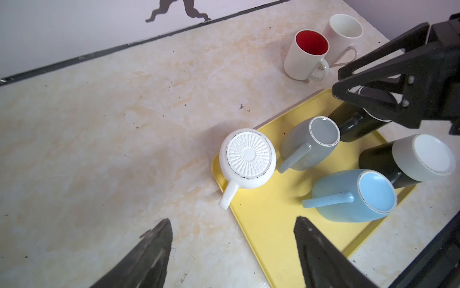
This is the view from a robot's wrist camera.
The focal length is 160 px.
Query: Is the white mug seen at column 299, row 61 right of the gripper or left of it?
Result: right
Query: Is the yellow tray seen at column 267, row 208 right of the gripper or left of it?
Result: right
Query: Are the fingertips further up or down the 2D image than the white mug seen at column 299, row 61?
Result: down
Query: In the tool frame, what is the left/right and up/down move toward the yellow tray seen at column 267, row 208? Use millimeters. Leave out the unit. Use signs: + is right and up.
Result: 69, -164
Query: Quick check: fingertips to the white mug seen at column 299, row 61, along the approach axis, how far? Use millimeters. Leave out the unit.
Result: 364
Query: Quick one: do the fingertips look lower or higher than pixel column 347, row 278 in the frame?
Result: higher
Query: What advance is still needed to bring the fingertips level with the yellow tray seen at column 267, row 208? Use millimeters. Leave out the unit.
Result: 156
